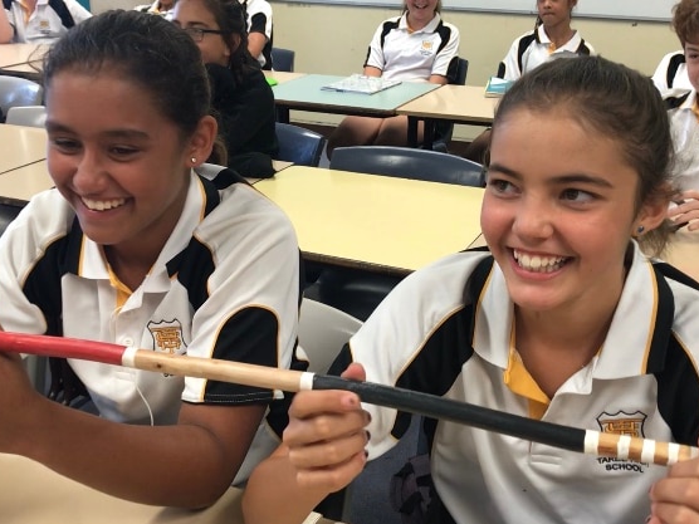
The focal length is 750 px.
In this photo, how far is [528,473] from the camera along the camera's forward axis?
1016 mm

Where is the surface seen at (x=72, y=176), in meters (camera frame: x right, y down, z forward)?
(-0.40, -0.12, 1.09)

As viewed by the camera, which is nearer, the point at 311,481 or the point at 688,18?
the point at 311,481

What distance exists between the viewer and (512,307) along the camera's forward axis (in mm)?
1033

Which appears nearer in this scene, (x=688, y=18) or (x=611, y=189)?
(x=611, y=189)

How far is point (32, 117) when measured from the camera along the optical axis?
9.57 ft

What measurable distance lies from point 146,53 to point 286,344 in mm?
473

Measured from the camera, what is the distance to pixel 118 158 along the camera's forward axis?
1088mm

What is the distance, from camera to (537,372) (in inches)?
40.6

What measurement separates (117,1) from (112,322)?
5456mm

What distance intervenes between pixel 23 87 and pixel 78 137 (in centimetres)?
259

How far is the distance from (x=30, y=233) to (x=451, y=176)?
1408 millimetres

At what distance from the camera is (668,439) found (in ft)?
3.15

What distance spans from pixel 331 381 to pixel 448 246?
3.83ft

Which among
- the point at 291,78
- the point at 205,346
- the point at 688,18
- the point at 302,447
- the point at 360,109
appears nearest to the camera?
the point at 302,447

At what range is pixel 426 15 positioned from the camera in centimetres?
454

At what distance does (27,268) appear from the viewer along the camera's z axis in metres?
1.17

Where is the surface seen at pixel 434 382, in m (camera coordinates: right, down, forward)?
(0.12, 0.17, 1.04)

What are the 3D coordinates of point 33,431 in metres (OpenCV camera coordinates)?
(-0.36, 0.19, 0.85)

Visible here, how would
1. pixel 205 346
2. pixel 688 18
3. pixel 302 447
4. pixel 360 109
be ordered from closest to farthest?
1. pixel 302 447
2. pixel 205 346
3. pixel 688 18
4. pixel 360 109

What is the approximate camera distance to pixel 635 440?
65cm

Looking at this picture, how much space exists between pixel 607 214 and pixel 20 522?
79cm

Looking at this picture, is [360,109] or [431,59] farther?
[431,59]
